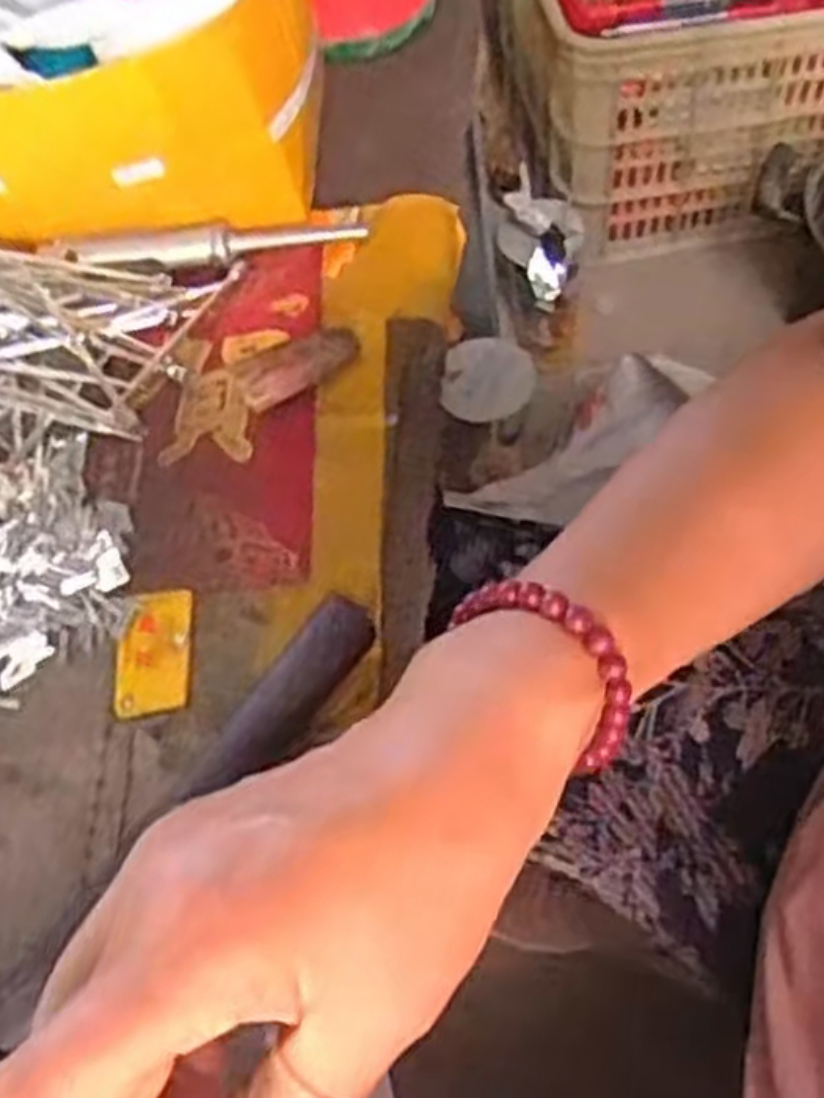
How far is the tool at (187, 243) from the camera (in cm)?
45.3
